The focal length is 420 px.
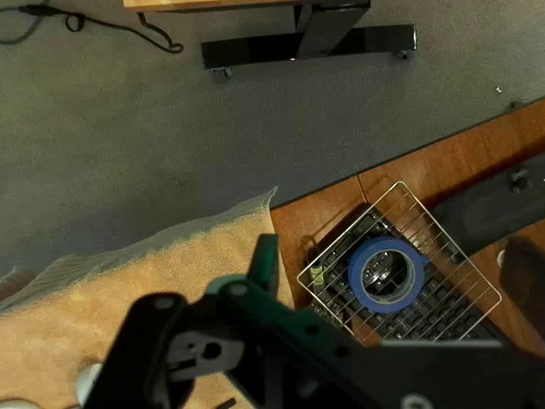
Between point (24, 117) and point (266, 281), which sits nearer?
point (266, 281)

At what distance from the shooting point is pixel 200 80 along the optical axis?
136.7cm

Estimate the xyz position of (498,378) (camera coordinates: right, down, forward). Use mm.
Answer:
(47, 36, 82)

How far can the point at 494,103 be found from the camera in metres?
1.361

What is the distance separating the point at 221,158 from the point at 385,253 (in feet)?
2.924

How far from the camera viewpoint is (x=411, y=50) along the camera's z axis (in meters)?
1.336

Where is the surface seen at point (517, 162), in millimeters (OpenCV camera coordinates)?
(378, -66, 613)

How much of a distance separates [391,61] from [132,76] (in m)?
0.834

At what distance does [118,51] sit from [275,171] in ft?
1.999

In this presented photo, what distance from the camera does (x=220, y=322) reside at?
0.371 feet

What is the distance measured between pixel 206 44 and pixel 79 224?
72.8cm

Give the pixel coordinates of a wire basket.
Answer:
(462, 250)

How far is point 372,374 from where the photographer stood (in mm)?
75

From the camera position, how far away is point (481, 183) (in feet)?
1.977

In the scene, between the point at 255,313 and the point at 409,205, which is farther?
the point at 409,205

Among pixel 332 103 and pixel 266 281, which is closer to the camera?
pixel 266 281

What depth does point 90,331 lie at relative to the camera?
64.4 centimetres

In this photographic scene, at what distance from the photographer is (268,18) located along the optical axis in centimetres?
133.0
